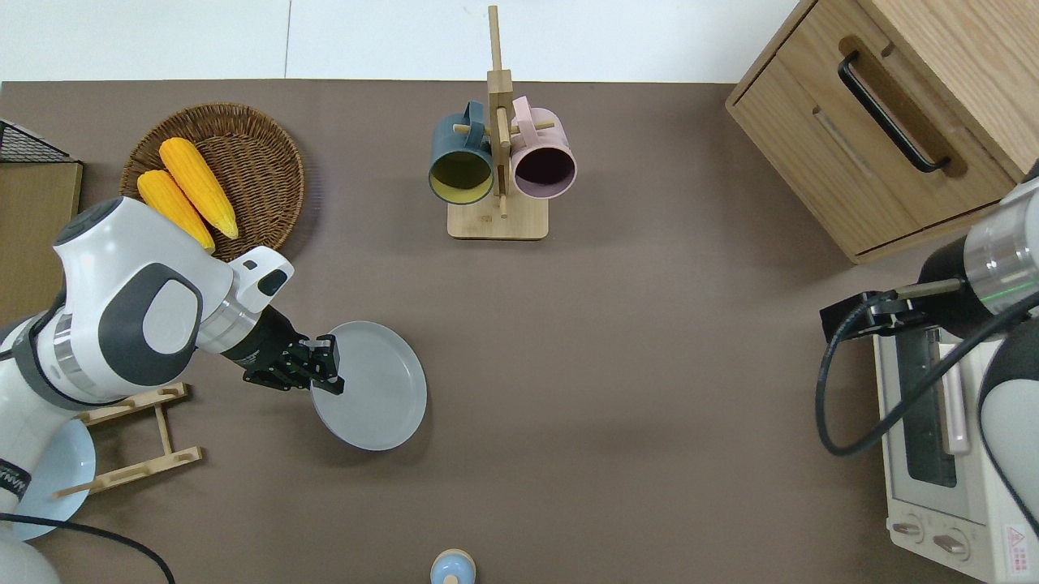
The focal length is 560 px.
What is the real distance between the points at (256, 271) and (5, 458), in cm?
25.8
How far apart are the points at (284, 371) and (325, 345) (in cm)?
7.1
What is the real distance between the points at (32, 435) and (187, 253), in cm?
19.8
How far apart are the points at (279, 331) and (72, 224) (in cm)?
21.9
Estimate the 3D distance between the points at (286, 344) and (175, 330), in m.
0.161
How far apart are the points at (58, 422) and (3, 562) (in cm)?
19.2
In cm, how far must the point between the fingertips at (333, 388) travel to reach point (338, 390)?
2.1
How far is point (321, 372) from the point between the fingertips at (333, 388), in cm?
5.9
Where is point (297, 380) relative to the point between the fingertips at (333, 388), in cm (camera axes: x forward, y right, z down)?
-4.8, -3.0, -1.9
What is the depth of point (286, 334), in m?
0.655
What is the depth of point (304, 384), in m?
0.733
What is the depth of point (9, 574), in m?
0.349
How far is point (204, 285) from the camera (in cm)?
56.0
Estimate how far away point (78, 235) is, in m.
0.477
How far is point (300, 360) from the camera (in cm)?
68.8
